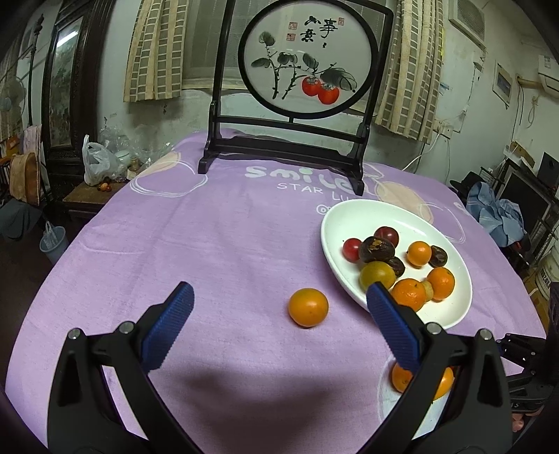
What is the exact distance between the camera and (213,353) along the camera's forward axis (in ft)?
0.504

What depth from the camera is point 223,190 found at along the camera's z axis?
1.179ft

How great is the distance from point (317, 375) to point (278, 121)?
1.487 ft

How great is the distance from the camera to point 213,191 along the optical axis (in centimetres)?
35.2

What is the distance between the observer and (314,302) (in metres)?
0.182

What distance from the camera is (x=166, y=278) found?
0.202 m

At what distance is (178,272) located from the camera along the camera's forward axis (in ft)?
0.695

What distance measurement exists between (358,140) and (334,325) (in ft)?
1.309

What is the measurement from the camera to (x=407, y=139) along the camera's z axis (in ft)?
3.291

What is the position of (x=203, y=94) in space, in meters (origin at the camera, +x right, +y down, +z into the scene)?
(-0.384, -0.651, 0.909)

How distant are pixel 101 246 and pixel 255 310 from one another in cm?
21.1

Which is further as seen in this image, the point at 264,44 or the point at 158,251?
the point at 264,44

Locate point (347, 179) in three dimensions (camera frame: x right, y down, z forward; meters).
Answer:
(0.165, -0.101, 0.492)

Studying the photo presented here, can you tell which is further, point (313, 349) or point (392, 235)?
point (392, 235)

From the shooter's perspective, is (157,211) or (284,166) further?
(284,166)

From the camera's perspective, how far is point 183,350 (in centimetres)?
14.8

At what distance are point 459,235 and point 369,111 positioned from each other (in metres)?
0.353
